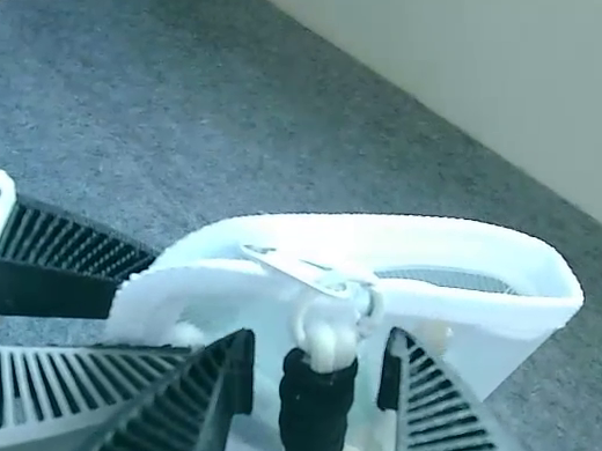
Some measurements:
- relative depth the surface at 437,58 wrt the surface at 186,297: 0.424 m
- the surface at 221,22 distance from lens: 0.620 m
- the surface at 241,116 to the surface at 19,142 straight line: 0.195 m
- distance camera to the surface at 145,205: 0.414 m
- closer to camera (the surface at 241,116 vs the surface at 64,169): The surface at 64,169
